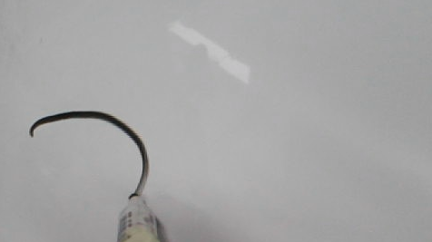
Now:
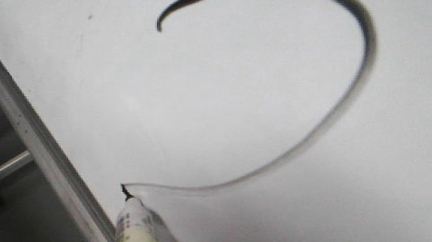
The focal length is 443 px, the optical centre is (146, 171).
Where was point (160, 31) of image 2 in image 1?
[32, 136]
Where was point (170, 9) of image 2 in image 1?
[38, 123]
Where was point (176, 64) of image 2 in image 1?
[40, 164]
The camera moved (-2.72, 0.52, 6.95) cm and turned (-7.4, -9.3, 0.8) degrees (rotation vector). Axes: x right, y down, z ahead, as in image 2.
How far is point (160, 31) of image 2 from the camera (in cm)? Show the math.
Match in image 1: (32, 136)
Lens distortion: small
Without the rotation = (32, 136) rotated by (7.4, 9.3, -0.8) degrees = (104, 80)
Disparity in x = 104 - 160 = -56 px
Pixels from centre = 104 - 146 = -42 px
Depth = (focal length * move right - pixels from centre * move ahead) / disparity = (443 * (-2.72) - (-42) * 6.95) / (-56) = (-1204.96 - (-291.9)) / (-56) = -913.06 / (-56) = 16.3 cm
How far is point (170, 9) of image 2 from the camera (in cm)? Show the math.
Match in image 1: (38, 123)
Lens distortion: small
Without the rotation = (38, 123) rotated by (7.4, 9.3, -0.8) degrees = (109, 67)
Disparity in x = 109 - 170 = -61 px
Pixels from centre = 109 - 146 = -37 px
Depth = (focal length * move right - pixels from centre * move ahead) / disparity = (443 * (-2.72) - (-37) * 6.95) / (-61) = (-1204.96 - (-257.15)) / (-61) = -947.81 / (-61) = 15.5 cm
